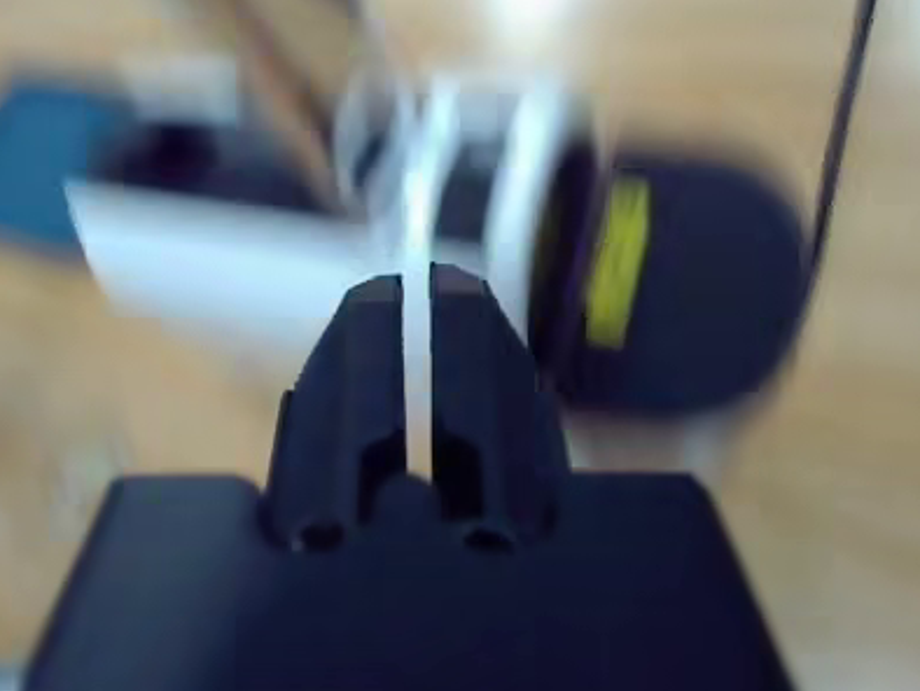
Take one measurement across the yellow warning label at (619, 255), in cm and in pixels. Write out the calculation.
True span ≈ 6.2 cm
Edges: (598, 346), (637, 180)
Apparent span = √((637 - 598)² + (346 - 180)²) = 171 px
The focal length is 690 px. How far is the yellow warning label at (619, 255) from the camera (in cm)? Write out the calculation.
Depth = focal length · true span / apparent span = 690 · 6.2 / 171 = 25.0 cm
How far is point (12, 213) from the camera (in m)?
0.64
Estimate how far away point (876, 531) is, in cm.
32.2
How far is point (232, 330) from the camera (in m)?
0.27
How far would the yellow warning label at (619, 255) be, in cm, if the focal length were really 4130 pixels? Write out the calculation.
Depth = focal length · true span / apparent span = 4130 · 6.2 / 171 = 149.7 cm
